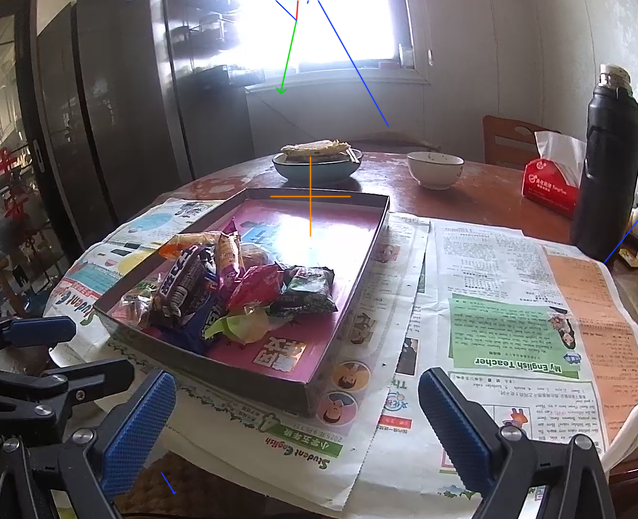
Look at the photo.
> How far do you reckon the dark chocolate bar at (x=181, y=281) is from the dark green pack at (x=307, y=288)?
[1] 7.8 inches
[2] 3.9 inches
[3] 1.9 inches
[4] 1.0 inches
[2]
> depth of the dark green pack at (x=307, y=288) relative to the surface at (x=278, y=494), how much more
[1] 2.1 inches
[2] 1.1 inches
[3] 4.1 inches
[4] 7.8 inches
[3]
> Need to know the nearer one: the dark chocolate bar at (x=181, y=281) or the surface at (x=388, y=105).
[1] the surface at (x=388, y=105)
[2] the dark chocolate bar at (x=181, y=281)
[2]
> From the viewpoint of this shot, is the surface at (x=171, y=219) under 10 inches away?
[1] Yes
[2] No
[2]
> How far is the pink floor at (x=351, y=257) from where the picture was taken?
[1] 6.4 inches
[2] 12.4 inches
[2]
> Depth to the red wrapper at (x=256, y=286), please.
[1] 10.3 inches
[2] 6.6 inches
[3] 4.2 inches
[2]
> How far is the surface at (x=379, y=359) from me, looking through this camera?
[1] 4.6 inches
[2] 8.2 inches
[2]
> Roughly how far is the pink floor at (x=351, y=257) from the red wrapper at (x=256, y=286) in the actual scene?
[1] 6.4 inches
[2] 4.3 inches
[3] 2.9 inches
[1]
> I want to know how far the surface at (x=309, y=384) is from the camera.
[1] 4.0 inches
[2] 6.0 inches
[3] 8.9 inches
[2]
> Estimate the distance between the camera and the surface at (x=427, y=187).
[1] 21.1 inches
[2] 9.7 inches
[1]
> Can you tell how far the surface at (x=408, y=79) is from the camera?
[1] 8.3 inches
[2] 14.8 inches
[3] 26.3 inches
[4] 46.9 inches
[4]
